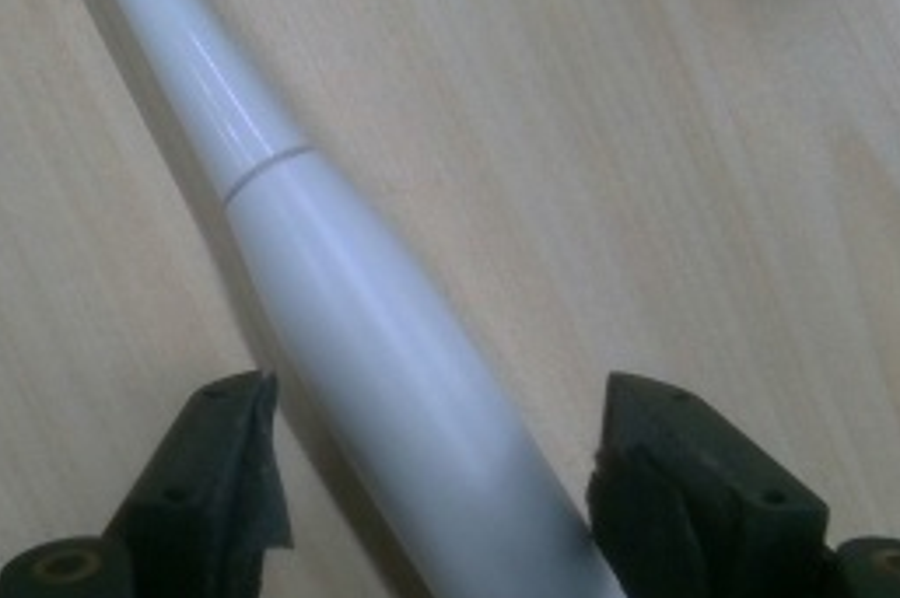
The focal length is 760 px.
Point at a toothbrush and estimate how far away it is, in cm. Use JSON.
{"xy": [425, 424], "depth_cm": 11.2}
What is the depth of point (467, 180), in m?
0.13
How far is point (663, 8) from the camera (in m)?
0.14
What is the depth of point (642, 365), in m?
0.14
